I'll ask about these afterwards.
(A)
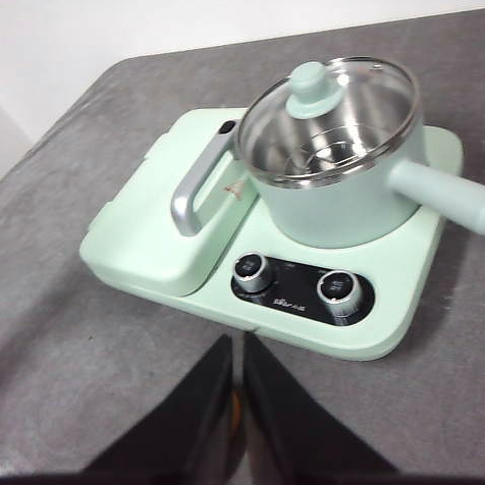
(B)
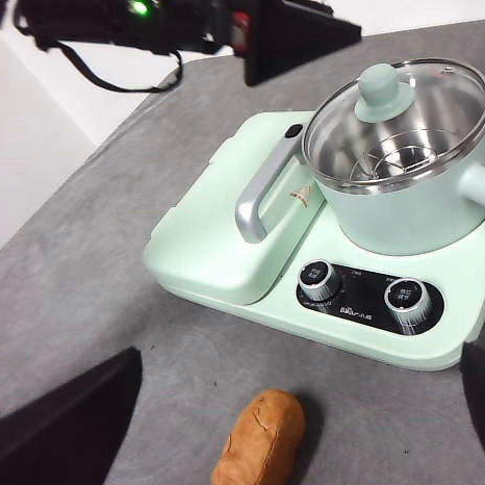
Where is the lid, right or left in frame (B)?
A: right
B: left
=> A
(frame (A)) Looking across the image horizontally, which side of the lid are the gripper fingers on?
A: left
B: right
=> A
